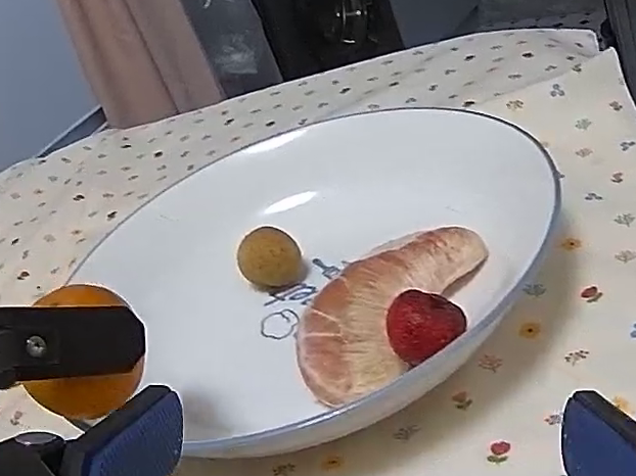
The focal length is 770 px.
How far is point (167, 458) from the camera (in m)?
0.12
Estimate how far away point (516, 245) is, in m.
0.27
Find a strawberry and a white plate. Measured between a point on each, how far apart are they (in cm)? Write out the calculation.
Strawberry: at (423, 325), depth ≈ 23.2 cm
White plate: at (349, 186), depth ≈ 35.5 cm
Difference in the image plane ≈ 5.4 cm
Depth difference = 35.5 - 23.2 = 12.3 cm
Total distance = sqrt(difference in the image plane^2 + depth difference^2) = sqrt(5.4^2 + 12.3^2) = 13.4 cm
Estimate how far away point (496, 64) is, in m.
0.48
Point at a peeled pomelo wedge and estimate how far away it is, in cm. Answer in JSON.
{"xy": [344, 352], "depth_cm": 24.6}
